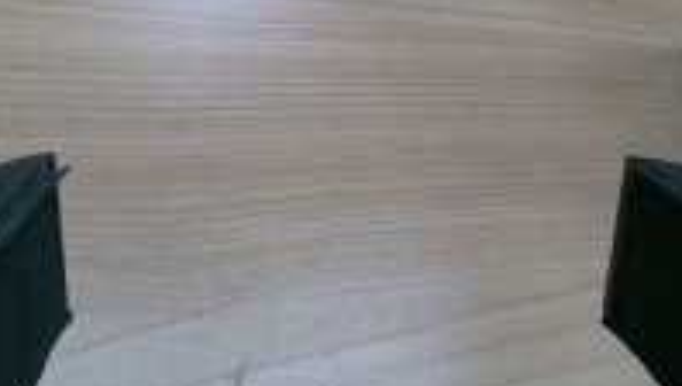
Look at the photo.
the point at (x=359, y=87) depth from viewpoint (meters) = 0.19
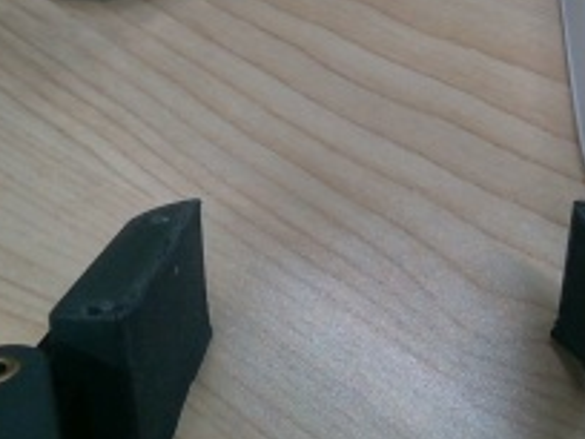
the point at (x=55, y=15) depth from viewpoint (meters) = 0.15
